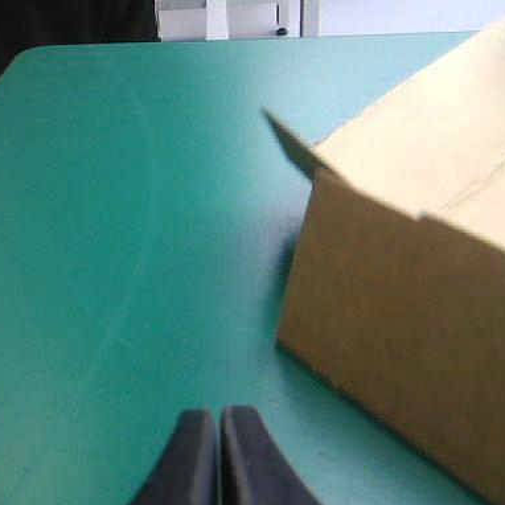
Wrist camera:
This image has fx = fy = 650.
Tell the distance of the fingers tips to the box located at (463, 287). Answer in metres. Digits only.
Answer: 0.146
